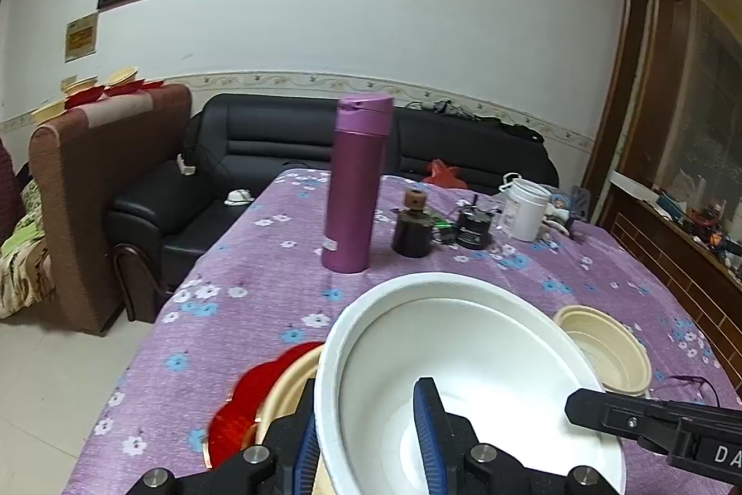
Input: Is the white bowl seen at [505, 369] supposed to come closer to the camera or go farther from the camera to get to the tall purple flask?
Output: farther
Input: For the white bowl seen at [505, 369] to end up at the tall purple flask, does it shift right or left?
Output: left
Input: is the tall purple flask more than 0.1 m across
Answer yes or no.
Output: no
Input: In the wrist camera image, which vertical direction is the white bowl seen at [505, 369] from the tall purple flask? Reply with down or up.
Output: down
